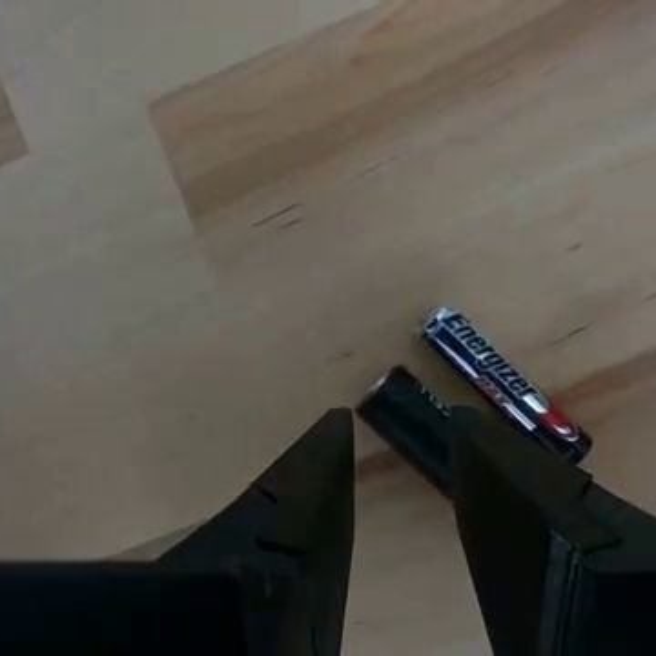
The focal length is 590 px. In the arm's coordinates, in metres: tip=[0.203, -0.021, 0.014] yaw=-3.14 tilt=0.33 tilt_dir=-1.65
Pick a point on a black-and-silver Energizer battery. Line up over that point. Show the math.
Black-and-silver Energizer battery: at (451, 334)
Spot straight below the gripper: (385, 422)
Offset right in the picture ≈ 0.014 m
Offset up in the picture ≈ 0.019 m
Picture right, in the arm's axes = (cos(yaw), sin(yaw)) = (cos(-3.14), sin(-3.14)) = (-1.000, -0.002)
Picture up, in the arm's axes = (-sin(yaw), cos(yaw)) = (0.002, -1.000)
Move = offset right * picture right + offset up * picture up = 0.014 * (-1.000, -0.002) + 0.019 * (0.002, -1.000) = (-0.014, -0.019) m
New position = tip + move = (0.203, -0.021) + (-0.014, -0.019) = (0.189, -0.040) m
Length of the move = sqrt((-0.014)^2 + (-0.019)^2) = 0.024 m
Lined up before moving (within 0.02 m)? 0.024 >= 0.02, so no
